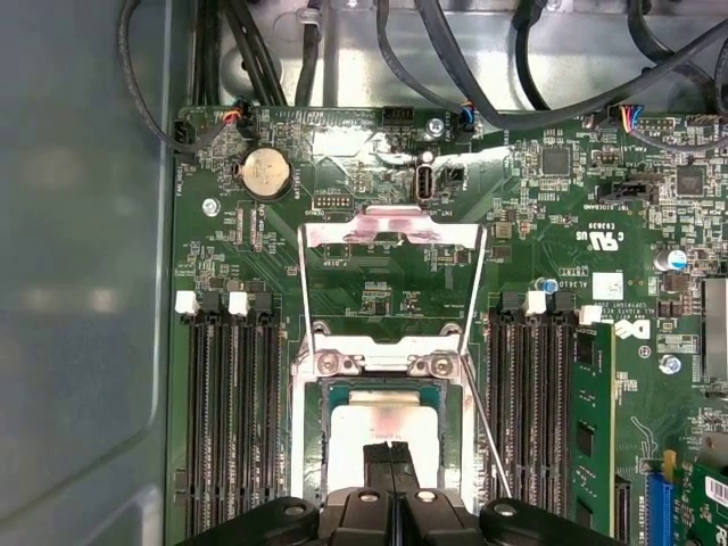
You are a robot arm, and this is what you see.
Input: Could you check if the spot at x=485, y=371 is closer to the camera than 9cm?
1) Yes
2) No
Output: 2)
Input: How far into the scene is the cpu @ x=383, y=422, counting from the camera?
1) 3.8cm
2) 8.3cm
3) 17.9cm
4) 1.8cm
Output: 3)
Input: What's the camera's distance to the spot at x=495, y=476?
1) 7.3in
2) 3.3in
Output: 1)
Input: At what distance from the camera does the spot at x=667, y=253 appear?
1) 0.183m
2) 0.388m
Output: 1)
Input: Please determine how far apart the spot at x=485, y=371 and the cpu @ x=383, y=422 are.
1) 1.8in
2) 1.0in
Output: 1)
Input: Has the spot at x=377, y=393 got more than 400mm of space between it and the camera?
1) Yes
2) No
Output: 2)
